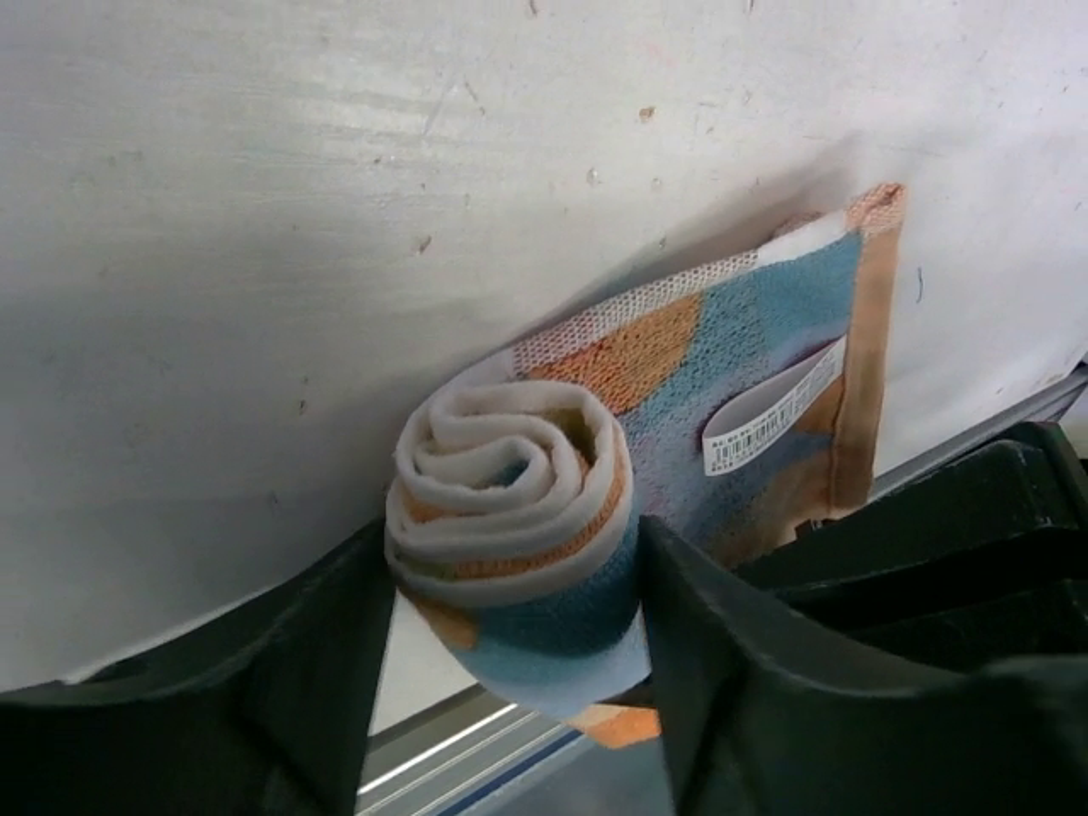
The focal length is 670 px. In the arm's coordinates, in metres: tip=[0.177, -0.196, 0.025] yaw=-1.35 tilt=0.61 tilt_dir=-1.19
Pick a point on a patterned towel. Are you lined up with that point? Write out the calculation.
Patterned towel: pixel (534, 459)
Spot straight below the gripper: (479, 475)
Offset right in the image ≈ -0.004 m
Offset up in the image ≈ 0.034 m
Image right, in the arm's axes = (cos(yaw), sin(yaw)) = (cos(-1.35), sin(-1.35)) = (0.219, -0.976)
Image up, in the arm's axes = (-sin(yaw), cos(yaw)) = (0.976, 0.219)
Move = offset right · image right + offset up · image up = -0.004 · (0.219, -0.976) + 0.034 · (0.976, 0.219) = (0.032, 0.011) m
New position = tip + move = (0.177, -0.196) + (0.032, 0.011) = (0.209, -0.185) m
Length of the move = √(0.032² + 0.011²) = 0.034 m
Lined up (within 0.02 m)? 0.034 ≥ 0.02, so no
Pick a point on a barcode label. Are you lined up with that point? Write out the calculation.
Barcode label: pixel (726, 451)
Spot straight below the gripper: (479, 475)
Offset right in the image ≈ 0.062 m
Offset up in the image ≈ -0.010 m, after correcting for the viewing angle (in raw pixels, the point is above the landing spot)
Image right, in the arm's axes = (cos(yaw), sin(yaw)) = (cos(-1.35), sin(-1.35)) = (0.219, -0.976)
Image up, in the arm's axes = (-sin(yaw), cos(yaw)) = (0.976, 0.219)
Move = offset right · image right + offset up · image up = 0.062 · (0.219, -0.976) + (-0.010) · (0.976, 0.219) = (0.004, -0.063) m
New position = tip + move = (0.177, -0.196) + (0.004, -0.063) = (0.181, -0.259) m
Length of the move = √(0.004² + (-0.063)²) = 0.063 m
Lined up (within 0.02 m)? 0.063 ≥ 0.02, so no
